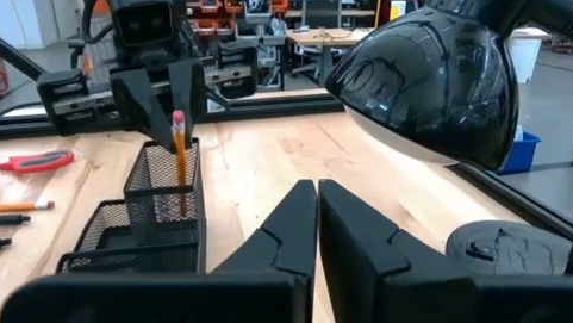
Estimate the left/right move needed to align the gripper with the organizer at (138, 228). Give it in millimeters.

Left 127 millimetres

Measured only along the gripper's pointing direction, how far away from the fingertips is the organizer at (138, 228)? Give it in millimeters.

178 millimetres

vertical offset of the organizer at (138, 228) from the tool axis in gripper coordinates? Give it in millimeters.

Down 137 millimetres

